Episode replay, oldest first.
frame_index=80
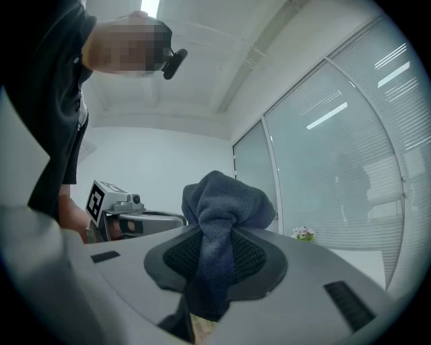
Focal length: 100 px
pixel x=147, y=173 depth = 1.5 metres
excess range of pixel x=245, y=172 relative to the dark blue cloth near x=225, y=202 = 1.6 metres
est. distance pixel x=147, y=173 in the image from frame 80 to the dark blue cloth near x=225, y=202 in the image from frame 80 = 1.8 metres
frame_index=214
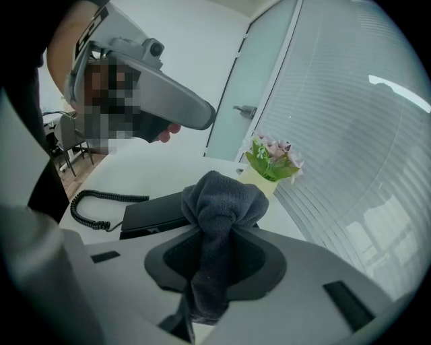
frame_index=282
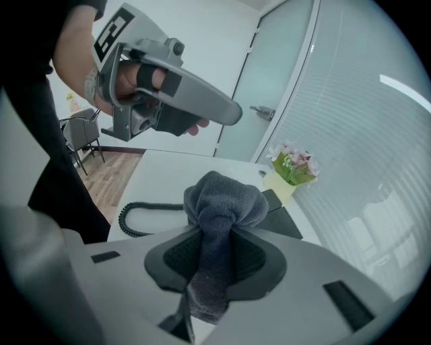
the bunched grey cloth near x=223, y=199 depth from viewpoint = 0.1 metres
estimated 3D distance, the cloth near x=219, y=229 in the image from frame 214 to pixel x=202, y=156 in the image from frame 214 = 1.6 metres
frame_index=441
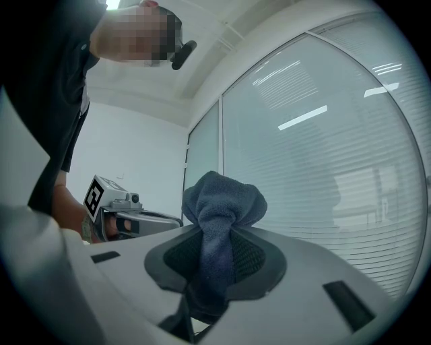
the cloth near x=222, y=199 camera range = 0.1 metres
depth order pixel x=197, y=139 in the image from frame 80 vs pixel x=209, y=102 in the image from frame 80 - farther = pixel x=209, y=102 in the image from frame 80
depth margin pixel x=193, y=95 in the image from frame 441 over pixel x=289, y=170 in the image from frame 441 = 1.6 metres
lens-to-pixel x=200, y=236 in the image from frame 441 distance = 0.1 metres
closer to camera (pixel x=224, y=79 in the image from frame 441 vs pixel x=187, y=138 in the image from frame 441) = pixel x=224, y=79 in the image from frame 441
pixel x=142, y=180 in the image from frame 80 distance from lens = 1.5 metres
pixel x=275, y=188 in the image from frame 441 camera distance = 0.5 metres
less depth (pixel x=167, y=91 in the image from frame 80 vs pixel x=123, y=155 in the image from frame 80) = pixel x=123, y=155 in the image from frame 80
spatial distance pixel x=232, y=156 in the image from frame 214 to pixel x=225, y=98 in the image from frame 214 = 0.8 metres
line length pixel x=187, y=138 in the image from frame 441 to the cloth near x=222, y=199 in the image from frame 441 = 1.8 metres
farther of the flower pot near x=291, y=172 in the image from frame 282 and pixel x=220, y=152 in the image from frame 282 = pixel x=220, y=152 in the image from frame 282
